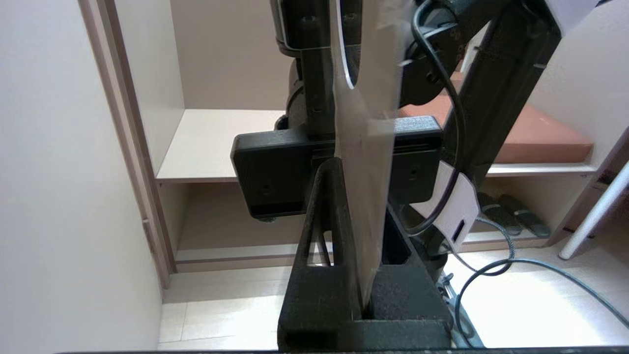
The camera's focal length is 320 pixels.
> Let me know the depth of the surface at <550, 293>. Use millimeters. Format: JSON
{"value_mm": 1155}
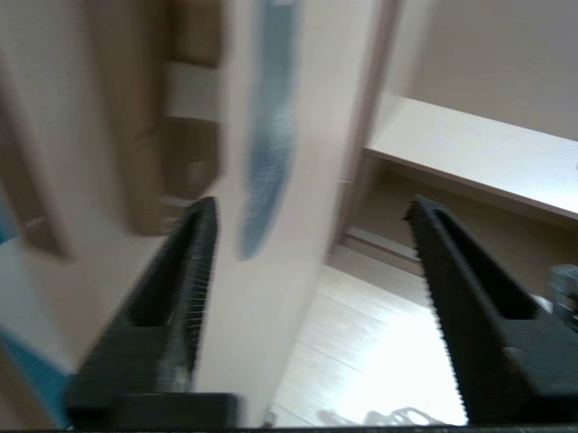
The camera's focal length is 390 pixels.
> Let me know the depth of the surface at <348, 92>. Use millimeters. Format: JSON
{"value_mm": 836}
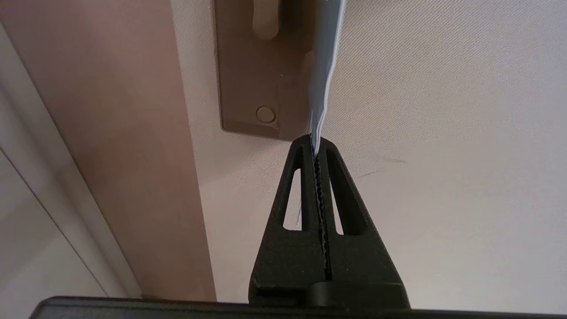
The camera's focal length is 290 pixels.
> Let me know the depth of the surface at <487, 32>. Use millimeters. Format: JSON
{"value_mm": 148}
